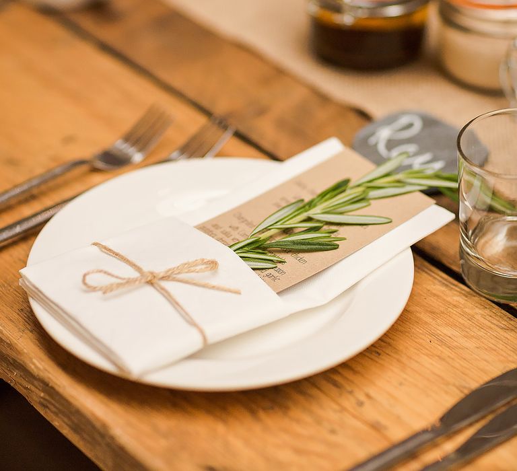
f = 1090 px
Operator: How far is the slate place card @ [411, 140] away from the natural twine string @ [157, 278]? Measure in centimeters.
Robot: About 32.1 cm.
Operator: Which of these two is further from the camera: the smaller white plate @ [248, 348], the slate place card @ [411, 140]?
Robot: The slate place card.
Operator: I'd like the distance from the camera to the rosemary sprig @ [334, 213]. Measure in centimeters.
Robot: About 76.1 cm.
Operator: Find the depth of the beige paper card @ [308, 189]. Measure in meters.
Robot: About 0.798 m.
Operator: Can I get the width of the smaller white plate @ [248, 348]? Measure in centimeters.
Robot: About 21.4 cm.
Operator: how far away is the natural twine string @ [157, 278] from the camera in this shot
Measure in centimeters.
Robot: About 67.4 cm.
